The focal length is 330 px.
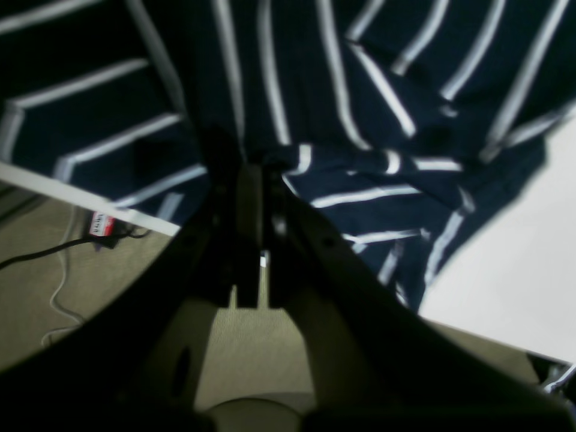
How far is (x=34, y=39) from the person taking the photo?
0.121 m

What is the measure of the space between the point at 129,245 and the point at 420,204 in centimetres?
97.6

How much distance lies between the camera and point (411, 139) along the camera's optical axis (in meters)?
0.158

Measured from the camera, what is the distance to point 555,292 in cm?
25.0

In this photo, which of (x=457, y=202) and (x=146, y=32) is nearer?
(x=146, y=32)

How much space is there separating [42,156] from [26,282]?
44.00 inches

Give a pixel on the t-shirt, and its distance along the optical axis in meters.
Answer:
[364,109], 0.148 meters

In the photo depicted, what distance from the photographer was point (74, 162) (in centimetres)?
14.0

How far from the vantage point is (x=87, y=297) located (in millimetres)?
1018

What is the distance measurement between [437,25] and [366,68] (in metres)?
0.035

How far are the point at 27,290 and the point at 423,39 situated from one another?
1.252 m

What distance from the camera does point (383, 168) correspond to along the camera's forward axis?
16.2cm

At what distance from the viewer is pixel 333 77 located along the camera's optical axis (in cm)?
14.1

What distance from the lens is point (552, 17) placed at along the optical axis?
159 millimetres

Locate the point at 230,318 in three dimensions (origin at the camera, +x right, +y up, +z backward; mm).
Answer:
(-201, -356, -1130)

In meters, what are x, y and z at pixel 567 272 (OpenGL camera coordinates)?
(0.192, -0.039, -0.244)

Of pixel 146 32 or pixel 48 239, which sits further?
pixel 48 239

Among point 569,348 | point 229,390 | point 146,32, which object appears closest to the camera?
point 146,32
